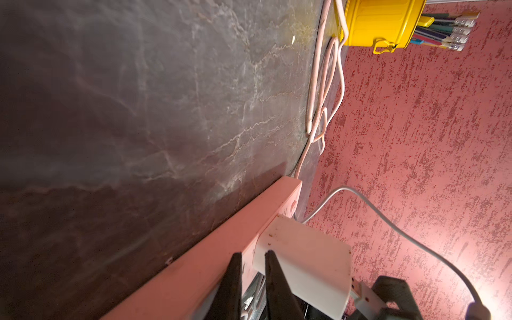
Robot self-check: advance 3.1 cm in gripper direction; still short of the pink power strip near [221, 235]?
No
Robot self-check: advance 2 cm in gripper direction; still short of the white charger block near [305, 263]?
No
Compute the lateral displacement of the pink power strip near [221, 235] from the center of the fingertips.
2.1 cm left
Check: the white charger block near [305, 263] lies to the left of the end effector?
No
